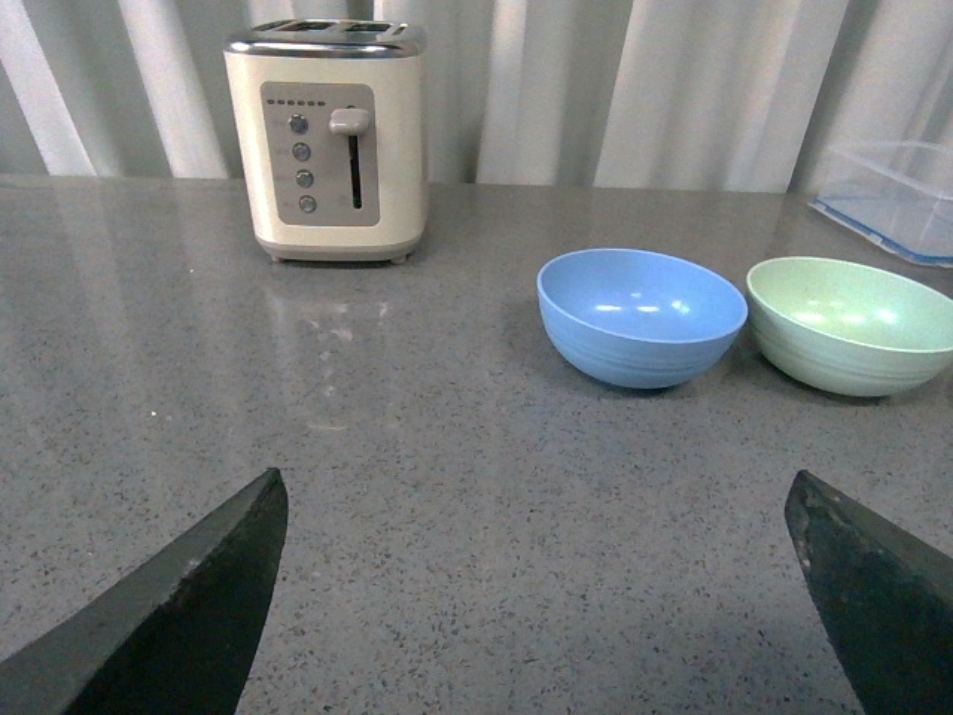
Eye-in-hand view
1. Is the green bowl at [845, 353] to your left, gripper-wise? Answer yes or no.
no
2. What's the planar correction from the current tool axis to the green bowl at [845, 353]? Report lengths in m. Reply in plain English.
To center the green bowl at [845, 353] on the tool axis, the gripper moves 0.208 meters to the right and 0.097 meters down.
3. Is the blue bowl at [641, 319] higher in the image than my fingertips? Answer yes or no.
Yes.
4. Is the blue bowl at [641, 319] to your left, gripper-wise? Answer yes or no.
no
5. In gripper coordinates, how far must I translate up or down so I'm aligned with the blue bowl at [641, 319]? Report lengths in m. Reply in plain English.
In the tool frame, the vertical correction needed to align with the blue bowl at [641, 319] is 0.119 meters down.
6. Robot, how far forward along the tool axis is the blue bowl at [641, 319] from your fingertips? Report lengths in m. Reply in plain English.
Along the tool axis, the blue bowl at [641, 319] sits beyond the tool tip by 0.318 meters.
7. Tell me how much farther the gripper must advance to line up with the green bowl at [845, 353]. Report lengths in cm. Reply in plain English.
The gripper's remaining advance to be level with the green bowl at [845, 353] is 22.5 centimeters.
